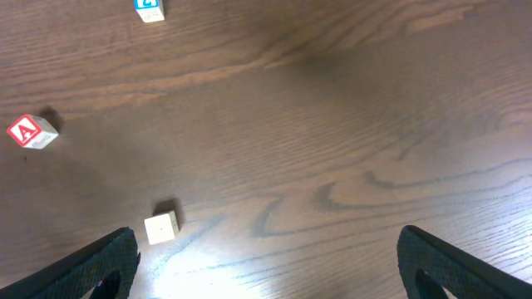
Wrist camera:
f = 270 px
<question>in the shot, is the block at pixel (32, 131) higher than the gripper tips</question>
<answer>Yes.</answer>
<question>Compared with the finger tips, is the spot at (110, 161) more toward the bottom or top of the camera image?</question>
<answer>Top.</answer>
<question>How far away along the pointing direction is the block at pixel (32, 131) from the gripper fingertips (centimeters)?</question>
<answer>22.6 centimeters.</answer>
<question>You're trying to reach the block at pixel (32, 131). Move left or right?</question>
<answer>Left.</answer>
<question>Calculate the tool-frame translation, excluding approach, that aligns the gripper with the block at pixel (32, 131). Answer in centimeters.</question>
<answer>Left by 27.9 centimeters and down by 4.4 centimeters.</answer>
